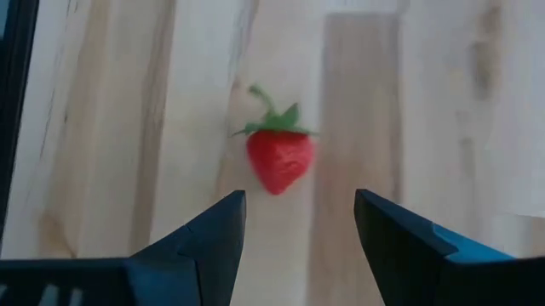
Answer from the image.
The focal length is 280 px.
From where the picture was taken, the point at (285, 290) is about 15.7 centimetres away.
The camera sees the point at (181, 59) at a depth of 17.5 centimetres.
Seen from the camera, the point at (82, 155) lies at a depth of 17.4 centimetres.
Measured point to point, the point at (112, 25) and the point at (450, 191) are 23.3 centimetres apart.
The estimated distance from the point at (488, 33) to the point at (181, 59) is 18.2 centimetres.
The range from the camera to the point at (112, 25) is 18.2 centimetres.
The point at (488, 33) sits 15.5 centimetres from the camera.
